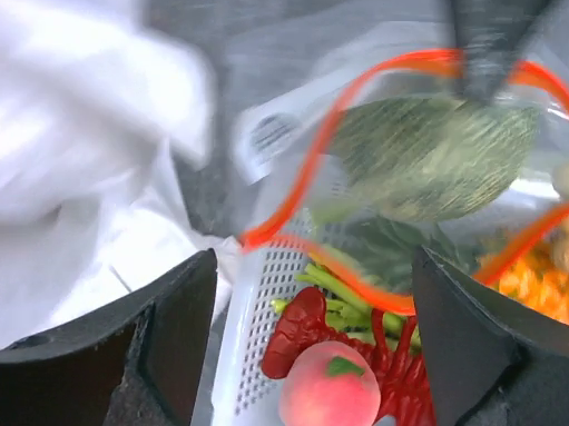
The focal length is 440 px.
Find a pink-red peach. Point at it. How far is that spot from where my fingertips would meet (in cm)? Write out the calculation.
Where the fingertips would meet: at (313, 259), depth ≈ 14.9 cm
Pink-red peach: at (329, 393), depth ≈ 29.5 cm
Ahead = object depth - fingertip depth = 29.5 - 14.9 = 14.6 cm
Right of the fingertips ≈ 0.9 cm
Down from the fingertips ≈ 10.9 cm
Distance = sqrt(ahead^2 + right^2 + down^2) = sqrt(14.6^2 + 0.9^2 + 10.9^2) = 18.2 cm
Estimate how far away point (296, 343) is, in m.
0.369
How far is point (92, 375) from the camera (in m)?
0.069
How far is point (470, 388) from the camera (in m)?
0.092
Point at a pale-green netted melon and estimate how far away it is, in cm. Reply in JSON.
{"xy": [434, 154], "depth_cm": 18.2}
